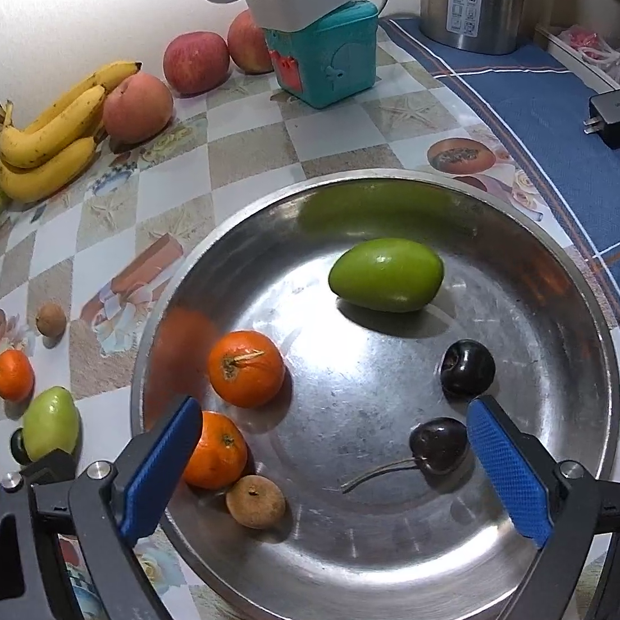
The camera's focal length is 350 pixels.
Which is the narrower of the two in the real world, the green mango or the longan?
The longan.

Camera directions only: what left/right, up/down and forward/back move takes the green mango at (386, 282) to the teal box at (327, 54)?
Left 2.8 centimeters, then up 17.8 centimeters, then forward 5.5 centimeters.

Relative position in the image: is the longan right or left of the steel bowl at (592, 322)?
Left.

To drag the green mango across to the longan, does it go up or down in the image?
Down.

